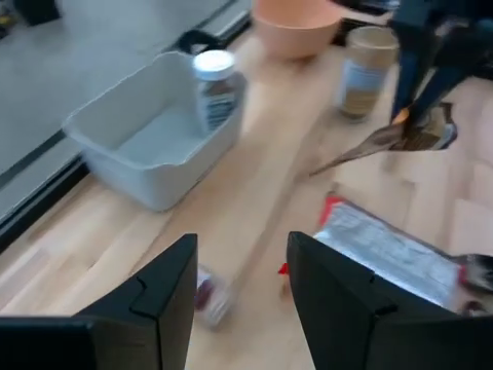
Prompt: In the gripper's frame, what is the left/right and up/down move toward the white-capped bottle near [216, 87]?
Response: left 8 mm; up 33 mm

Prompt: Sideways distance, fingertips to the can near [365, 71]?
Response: right 175 mm

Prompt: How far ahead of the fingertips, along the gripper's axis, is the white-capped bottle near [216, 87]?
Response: 302 mm

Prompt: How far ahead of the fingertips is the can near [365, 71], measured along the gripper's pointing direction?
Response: 336 mm

